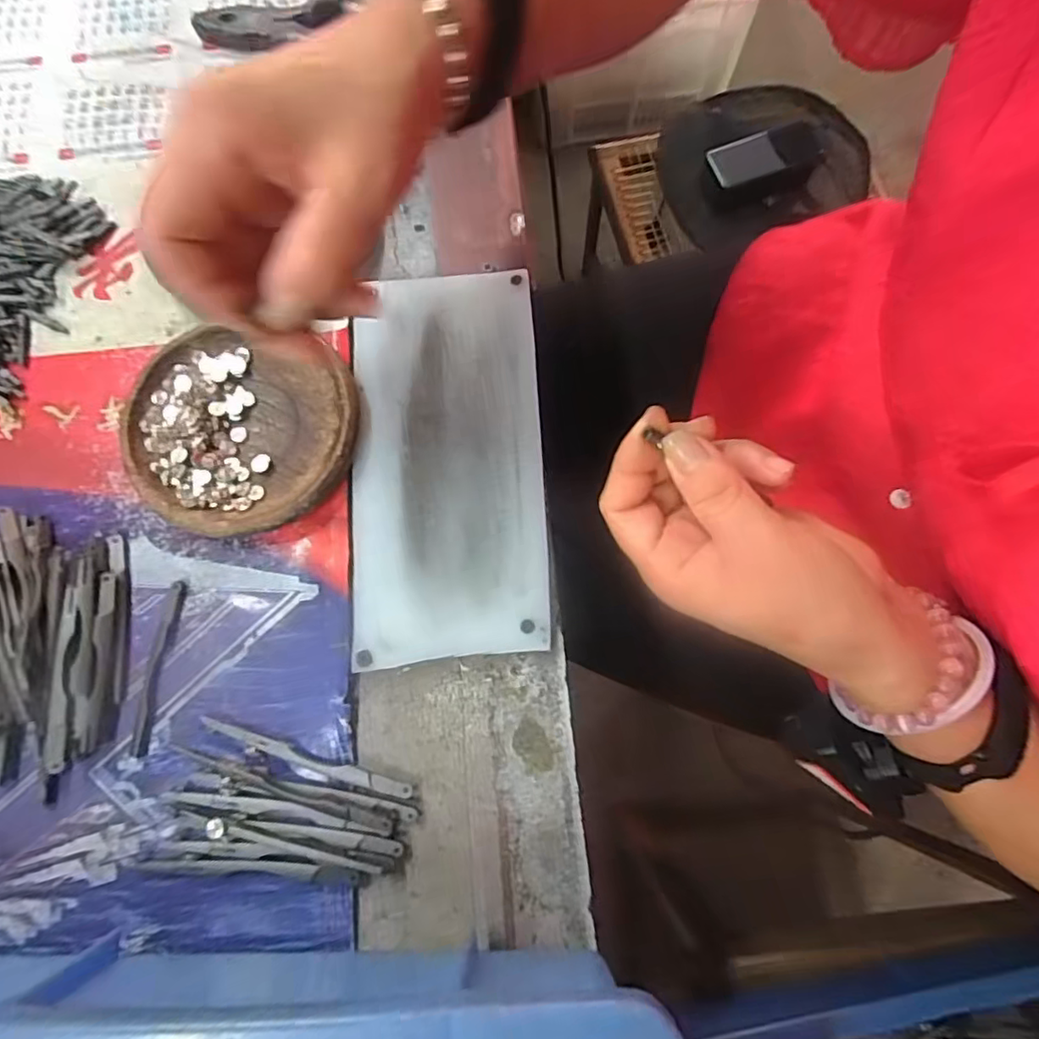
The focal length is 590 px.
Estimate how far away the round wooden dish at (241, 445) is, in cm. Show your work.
Edge pixels: (119, 431), (360, 431)
Real size across the view: about 11.9 cm
Apparent size = 360 - 119 = 241 px
Distance from the camera = focal length * real size / apparent size = 590 * 11.9 / 241 = 29.1 cm
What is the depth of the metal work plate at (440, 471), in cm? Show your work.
Edge pixels: (427, 277), (453, 657)
Real size across the view: about 18.8 cm
Apparent size = sqrt((453 - 427)^2 + (657 - 277)^2) = 381 px
Distance from the camera = focal length * real size / apparent size = 590 * 18.8 / 381 = 29.1 cm
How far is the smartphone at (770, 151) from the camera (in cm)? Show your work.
Edge pixels: (713, 179), (820, 144)
Real size across the view: about 13.1 cm
Apparent size = sqrt((820 - 713)^2 + (179 - 144)^2) = 113 px
Distance from the camera = focal length * real size / apparent size = 590 * 13.1 / 113 = 68.4 cm
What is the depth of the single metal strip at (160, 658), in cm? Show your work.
Edge pixels: (180, 580), (135, 758)
Real size across the view: about 8.7 cm
Apparent size = sqrt((180 - 135)^2 + (758 - 580)^2) = 184 px
Distance from the camera = focal length * real size / apparent size = 590 * 8.7 / 184 = 27.9 cm
